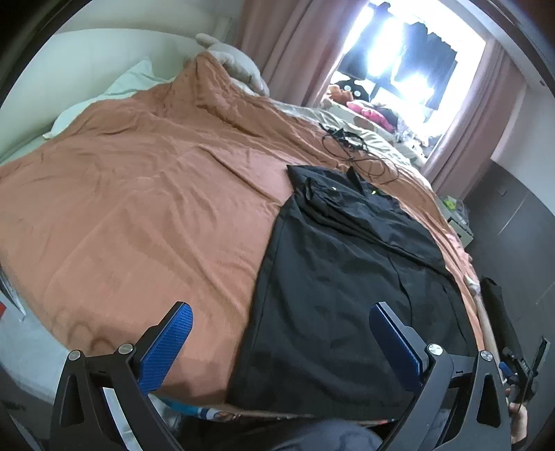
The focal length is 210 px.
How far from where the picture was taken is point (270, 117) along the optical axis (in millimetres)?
754

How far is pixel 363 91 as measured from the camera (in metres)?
1.688

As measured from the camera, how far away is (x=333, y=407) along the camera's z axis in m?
0.171

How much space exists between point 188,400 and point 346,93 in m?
2.277

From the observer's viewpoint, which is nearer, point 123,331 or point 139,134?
point 123,331

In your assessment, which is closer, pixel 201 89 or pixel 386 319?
pixel 386 319

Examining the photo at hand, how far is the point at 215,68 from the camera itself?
67.0cm

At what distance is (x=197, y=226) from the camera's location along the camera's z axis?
309mm

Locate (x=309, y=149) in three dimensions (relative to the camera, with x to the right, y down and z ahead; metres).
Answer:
(0.116, -0.349, 0.754)

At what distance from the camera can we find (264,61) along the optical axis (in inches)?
46.28

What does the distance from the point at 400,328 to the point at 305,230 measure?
0.298 m

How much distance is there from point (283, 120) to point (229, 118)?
0.704 ft

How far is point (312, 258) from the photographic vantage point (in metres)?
0.335

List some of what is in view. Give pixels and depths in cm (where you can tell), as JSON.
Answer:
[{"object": "cables", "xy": [350, 146]}, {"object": "black garment", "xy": [347, 295], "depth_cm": 29.7}, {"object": "orange cover", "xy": [156, 226], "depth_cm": 27.7}, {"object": "bed", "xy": [139, 208], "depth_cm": 28.6}]

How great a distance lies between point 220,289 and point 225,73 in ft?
3.102

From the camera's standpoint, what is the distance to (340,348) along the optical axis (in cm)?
22.1

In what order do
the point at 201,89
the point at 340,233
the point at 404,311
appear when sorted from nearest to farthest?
1. the point at 404,311
2. the point at 340,233
3. the point at 201,89

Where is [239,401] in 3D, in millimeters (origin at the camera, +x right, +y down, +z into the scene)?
(-39, 157, 163)
